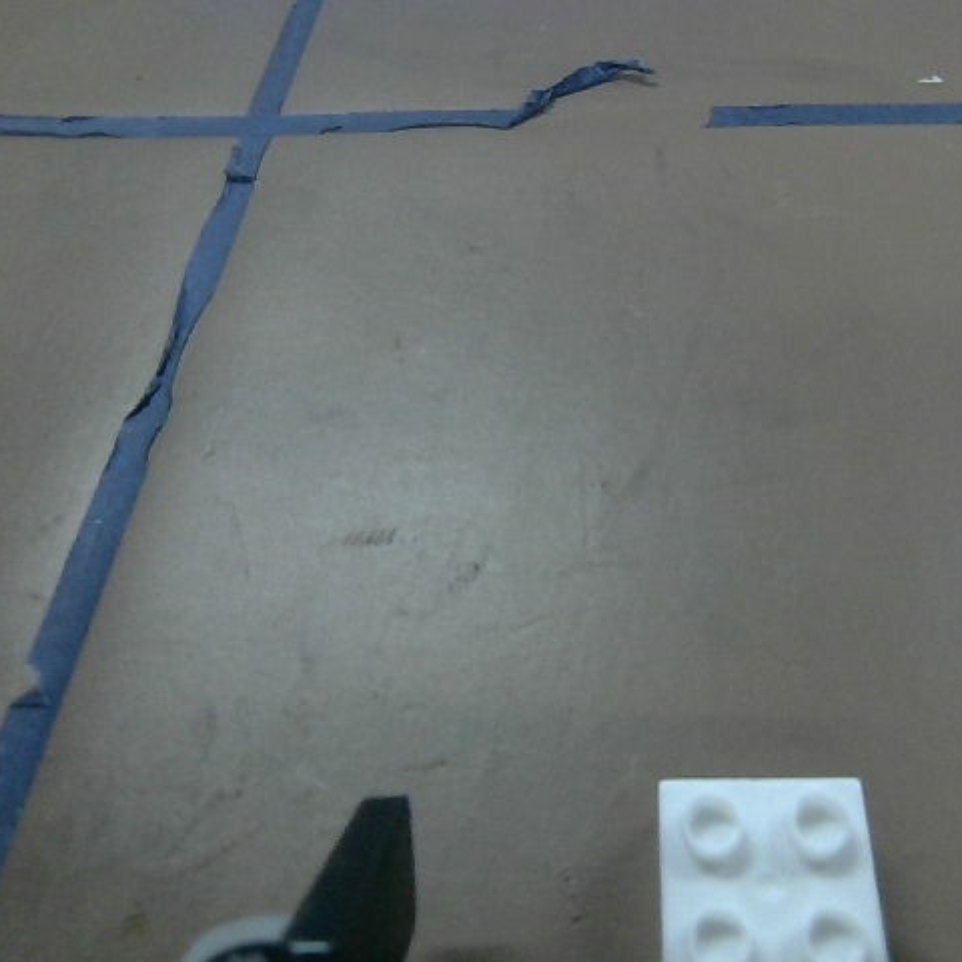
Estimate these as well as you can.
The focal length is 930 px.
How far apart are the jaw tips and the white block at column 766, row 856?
2.3 centimeters

